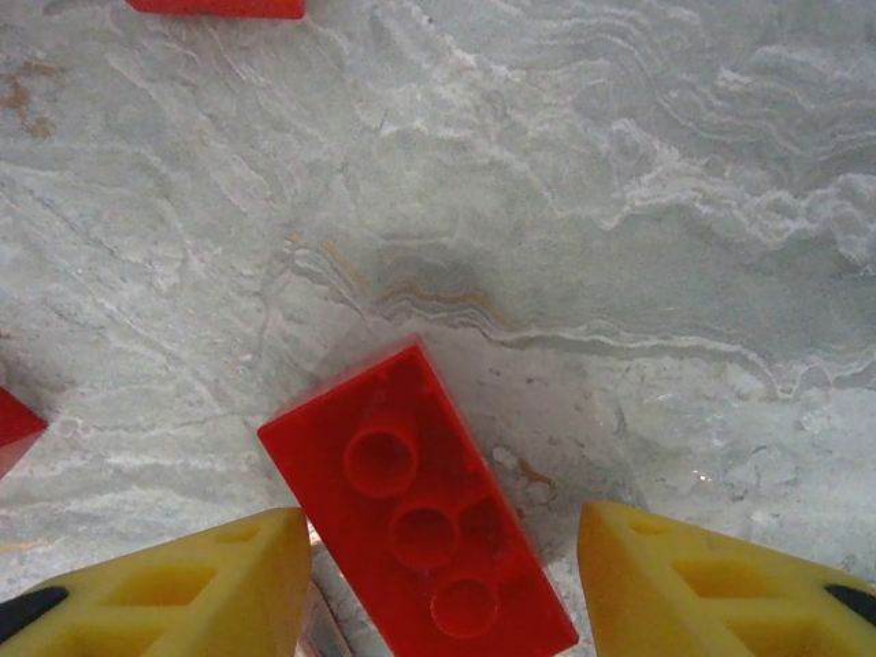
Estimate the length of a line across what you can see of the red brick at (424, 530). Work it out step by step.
Actual size ~ 3.2 cm
Edge pixels: (344, 575), (500, 489)
Size in pixels = sqrt((500 - 344)**2 + (575 - 489)**2) = 178 px
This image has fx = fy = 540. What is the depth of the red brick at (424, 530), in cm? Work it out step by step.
Depth = focal length * actual size / size in pixels = 540 * 3.2 / 178 = 9.7 cm
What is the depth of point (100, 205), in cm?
10.7
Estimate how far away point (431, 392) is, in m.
0.095
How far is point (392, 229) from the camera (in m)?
0.110
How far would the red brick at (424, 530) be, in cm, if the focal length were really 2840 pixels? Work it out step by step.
Depth = focal length * actual size / size in pixels = 2840 * 3.2 / 178 = 51.1 cm
